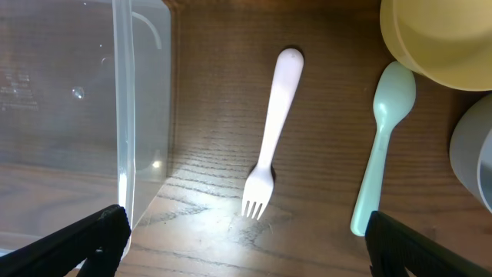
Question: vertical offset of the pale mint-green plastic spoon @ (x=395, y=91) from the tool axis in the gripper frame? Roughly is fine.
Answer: 2cm up

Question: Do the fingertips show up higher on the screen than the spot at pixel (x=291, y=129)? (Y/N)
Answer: N

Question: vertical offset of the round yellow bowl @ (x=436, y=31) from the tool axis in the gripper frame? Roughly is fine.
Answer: 7cm up

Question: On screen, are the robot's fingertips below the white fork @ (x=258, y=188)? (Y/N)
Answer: Y

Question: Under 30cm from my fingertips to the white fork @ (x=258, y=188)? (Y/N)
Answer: Y

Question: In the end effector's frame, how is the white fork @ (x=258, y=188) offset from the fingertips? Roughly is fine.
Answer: 1cm right, 6cm down, 11cm forward

